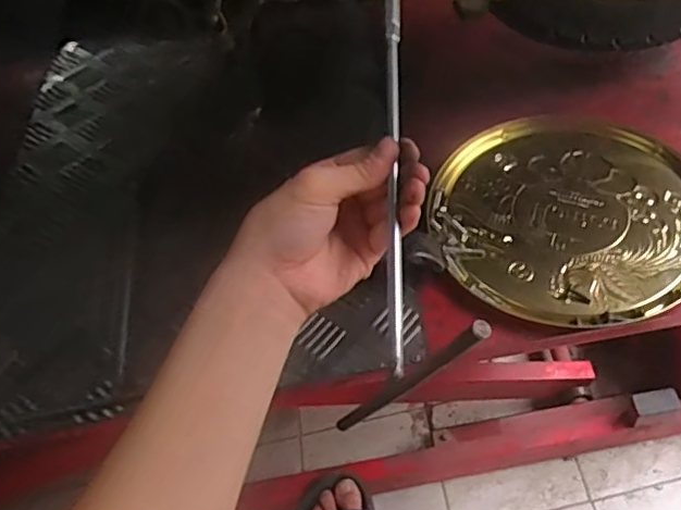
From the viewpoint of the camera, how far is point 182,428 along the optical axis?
347 mm

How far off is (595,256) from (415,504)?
504mm

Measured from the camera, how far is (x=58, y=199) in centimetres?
71.4

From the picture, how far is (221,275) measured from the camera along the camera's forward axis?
14.25 inches

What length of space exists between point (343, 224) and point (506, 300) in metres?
0.193

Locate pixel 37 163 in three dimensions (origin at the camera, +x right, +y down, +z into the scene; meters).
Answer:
(-0.303, -0.092, 0.707)

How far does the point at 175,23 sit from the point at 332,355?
283 mm

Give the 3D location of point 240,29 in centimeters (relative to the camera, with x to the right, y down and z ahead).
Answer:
(-7.4, -17.5, 51.4)

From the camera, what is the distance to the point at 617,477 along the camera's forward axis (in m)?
0.820

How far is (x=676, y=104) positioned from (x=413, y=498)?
2.024ft

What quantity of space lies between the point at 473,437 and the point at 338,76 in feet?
1.659

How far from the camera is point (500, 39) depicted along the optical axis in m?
0.723

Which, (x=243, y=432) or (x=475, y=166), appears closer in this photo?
(x=243, y=432)

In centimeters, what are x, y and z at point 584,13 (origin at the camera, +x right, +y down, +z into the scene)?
(23.2, -22.9, 56.6)

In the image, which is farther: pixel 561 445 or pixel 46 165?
pixel 561 445

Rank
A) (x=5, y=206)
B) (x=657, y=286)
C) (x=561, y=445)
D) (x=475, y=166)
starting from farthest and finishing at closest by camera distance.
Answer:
(x=561, y=445) > (x=5, y=206) > (x=475, y=166) > (x=657, y=286)

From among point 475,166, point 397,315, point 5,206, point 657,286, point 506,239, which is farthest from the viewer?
point 5,206

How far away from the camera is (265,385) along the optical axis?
0.362 m

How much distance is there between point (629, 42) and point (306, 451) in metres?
0.698

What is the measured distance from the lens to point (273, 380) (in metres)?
0.365

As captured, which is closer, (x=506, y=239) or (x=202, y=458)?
(x=202, y=458)

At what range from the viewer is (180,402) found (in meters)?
0.349

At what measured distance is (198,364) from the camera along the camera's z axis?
354mm
